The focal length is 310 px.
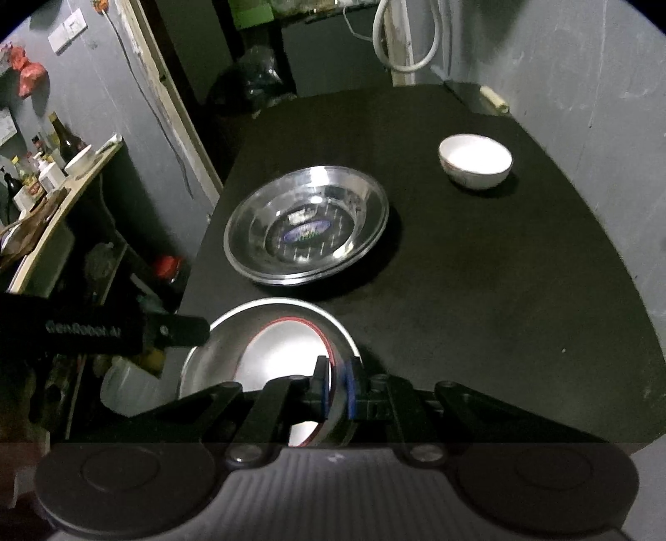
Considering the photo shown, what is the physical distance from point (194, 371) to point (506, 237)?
11.76 inches

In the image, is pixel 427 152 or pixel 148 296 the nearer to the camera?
pixel 427 152

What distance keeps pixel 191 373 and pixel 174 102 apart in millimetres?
997

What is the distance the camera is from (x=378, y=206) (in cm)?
28.5

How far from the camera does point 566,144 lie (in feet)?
0.972

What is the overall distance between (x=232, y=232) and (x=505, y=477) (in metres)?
0.311

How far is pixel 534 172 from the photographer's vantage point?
326 mm

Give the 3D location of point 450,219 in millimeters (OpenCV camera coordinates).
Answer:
(118, -72, 301)

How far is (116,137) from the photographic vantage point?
785 mm

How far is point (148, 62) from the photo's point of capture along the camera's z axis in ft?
2.032

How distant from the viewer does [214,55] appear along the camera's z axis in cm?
143.5

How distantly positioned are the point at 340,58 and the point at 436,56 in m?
0.514

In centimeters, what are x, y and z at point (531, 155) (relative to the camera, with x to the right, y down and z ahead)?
(27.9, -19.0, 34.8)

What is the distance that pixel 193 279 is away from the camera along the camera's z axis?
1.049 feet

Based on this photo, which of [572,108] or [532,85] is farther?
[532,85]

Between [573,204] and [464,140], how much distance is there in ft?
0.524

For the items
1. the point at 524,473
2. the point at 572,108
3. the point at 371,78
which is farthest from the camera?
the point at 371,78

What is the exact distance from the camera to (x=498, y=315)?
22.9cm

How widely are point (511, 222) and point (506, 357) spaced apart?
0.507 ft

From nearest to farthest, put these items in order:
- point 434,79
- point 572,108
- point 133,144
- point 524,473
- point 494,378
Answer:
point 524,473 < point 494,378 < point 572,108 < point 434,79 < point 133,144

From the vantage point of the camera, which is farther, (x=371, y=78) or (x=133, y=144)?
(x=371, y=78)

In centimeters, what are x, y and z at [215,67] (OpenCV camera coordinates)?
(-77.6, -140.7, 148.0)

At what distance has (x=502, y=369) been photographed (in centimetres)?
20.3
